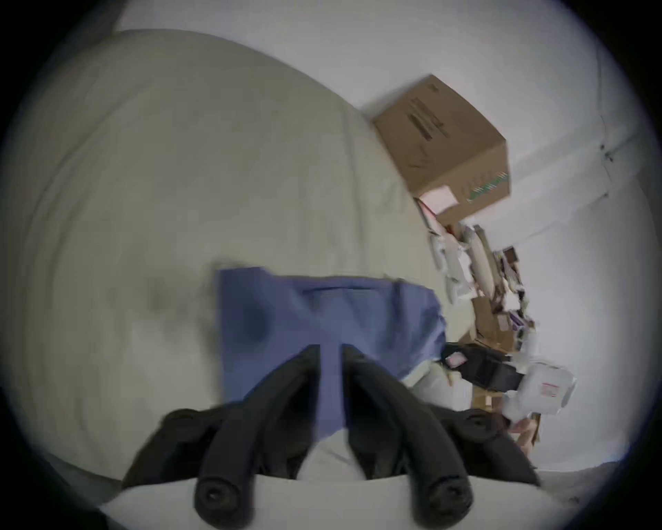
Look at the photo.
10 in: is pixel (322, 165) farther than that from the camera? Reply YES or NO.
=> YES
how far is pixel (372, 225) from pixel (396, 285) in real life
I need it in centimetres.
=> 13.1 cm
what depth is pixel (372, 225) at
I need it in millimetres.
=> 384 mm
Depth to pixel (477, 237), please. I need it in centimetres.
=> 111.9 cm
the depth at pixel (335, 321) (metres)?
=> 0.220 m
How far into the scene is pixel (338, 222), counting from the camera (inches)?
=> 12.2 in
